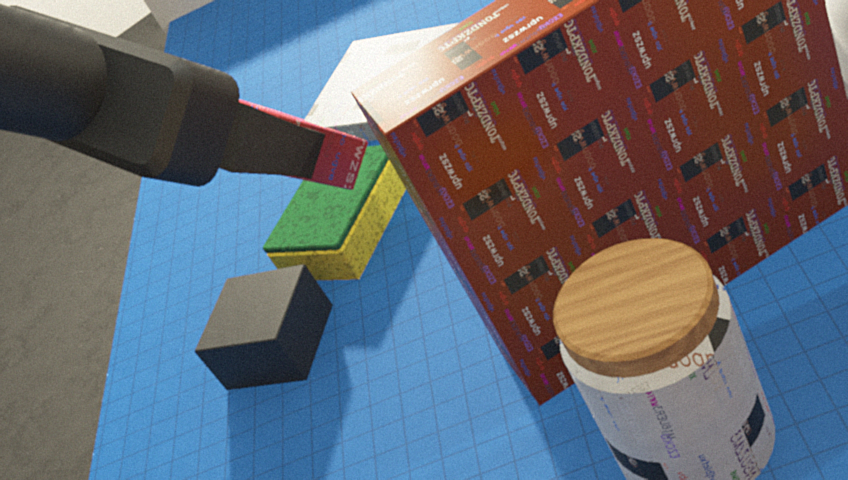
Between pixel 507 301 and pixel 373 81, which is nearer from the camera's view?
pixel 373 81

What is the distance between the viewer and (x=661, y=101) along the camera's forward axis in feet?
1.78

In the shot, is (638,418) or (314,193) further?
(314,193)

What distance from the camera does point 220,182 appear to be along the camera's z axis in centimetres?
95.4

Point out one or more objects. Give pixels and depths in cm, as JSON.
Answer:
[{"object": "jar", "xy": [664, 364], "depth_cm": 46.2}, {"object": "sponge", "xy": [337, 222], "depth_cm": 76.6}]

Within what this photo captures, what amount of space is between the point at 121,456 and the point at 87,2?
307.3cm

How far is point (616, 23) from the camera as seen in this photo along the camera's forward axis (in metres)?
0.51

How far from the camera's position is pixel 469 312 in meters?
0.70

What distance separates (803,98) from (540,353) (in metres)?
0.19

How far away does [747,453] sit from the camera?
508 mm

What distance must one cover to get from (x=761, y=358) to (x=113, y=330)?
77.91 inches

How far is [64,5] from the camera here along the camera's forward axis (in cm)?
350.4

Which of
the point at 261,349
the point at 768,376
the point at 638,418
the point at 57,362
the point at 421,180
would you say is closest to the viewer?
the point at 638,418

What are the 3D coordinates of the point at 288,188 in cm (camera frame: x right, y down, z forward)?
(-11.2, -4.2, 89.9)

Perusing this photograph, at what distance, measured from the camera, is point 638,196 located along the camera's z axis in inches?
22.30

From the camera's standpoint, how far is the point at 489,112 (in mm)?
509

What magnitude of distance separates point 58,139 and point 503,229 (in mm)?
218

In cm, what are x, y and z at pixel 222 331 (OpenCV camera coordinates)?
(-13.3, 6.0, 72.0)
